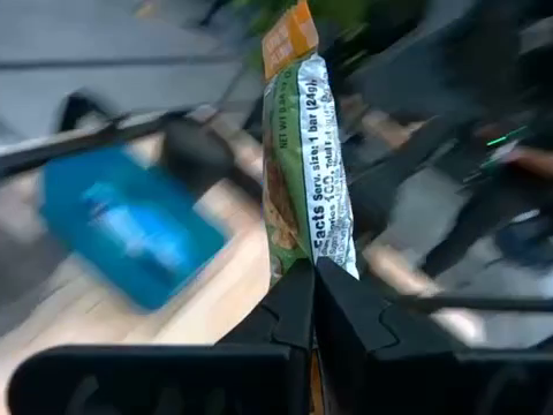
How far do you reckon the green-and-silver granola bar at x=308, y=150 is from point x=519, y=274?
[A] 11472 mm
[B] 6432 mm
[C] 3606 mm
[C]
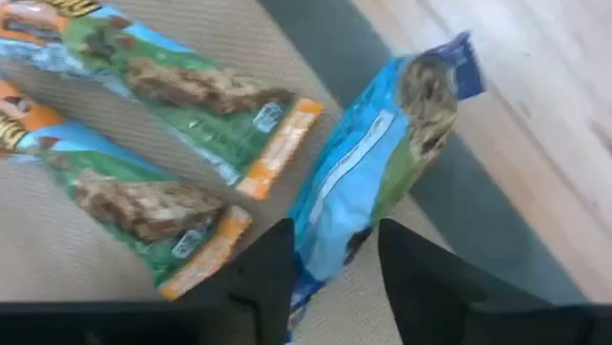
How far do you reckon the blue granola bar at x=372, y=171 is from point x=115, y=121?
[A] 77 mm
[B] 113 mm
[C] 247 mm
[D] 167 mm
[B]
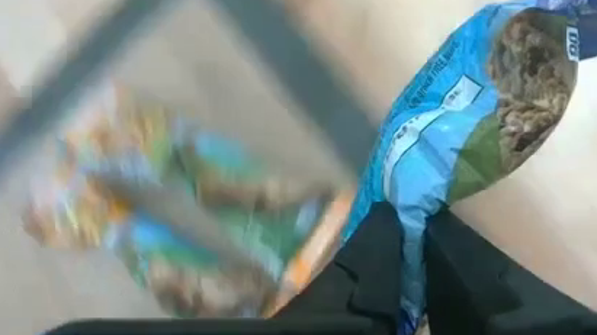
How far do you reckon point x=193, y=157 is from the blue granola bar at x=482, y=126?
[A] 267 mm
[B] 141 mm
[B]
